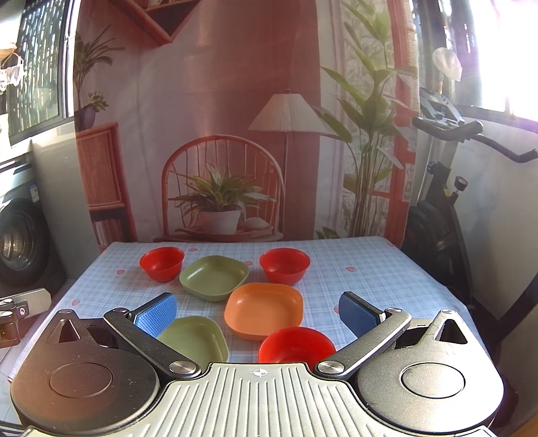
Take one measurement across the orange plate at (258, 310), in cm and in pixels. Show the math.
Real size ≈ 14.7 cm
Edges: (224, 311), (302, 311)
Apparent size = 302 - 224 = 78 px
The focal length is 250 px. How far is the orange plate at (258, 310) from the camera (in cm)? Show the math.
Depth = focal length · real size / apparent size = 250 · 14.7 / 78 = 47.1 cm
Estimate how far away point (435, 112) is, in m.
0.657
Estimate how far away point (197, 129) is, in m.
0.709
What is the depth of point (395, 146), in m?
0.743
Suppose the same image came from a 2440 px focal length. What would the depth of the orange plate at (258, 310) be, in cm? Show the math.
Depth = focal length · real size / apparent size = 2440 · 14.7 / 78 = 459.8 cm
